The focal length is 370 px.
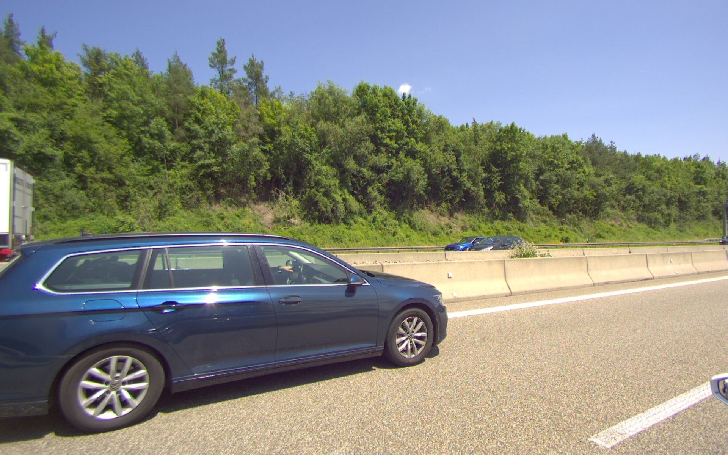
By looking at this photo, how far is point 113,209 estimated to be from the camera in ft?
93.1

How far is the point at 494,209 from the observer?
4849 centimetres

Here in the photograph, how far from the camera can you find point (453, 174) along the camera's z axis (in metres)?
47.5

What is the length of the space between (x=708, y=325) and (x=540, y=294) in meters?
3.01

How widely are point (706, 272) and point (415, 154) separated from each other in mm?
35593

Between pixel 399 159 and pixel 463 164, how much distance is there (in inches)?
403

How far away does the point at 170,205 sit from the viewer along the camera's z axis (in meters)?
30.8

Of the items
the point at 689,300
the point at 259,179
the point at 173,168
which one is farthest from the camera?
the point at 259,179

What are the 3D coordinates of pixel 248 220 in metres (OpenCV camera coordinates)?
(-10.17, -0.77, 32.16)

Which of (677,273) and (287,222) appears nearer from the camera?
(677,273)

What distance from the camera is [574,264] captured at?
1060 centimetres

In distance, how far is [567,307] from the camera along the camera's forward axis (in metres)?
7.37

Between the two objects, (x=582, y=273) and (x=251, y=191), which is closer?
(x=582, y=273)

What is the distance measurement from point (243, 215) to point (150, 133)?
10.5 metres

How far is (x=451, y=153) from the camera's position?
4776 centimetres

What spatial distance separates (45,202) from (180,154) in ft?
69.7

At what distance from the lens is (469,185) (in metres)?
48.3

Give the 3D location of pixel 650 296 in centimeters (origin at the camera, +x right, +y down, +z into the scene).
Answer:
(650, 146, 854)

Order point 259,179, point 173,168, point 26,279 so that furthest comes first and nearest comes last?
point 259,179 > point 173,168 > point 26,279

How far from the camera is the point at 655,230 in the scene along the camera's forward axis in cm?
6797

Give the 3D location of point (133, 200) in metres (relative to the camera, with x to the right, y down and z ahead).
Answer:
(-18.00, -2.18, 28.81)

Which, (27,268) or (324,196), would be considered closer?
(27,268)

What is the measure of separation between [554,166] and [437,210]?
2257 centimetres
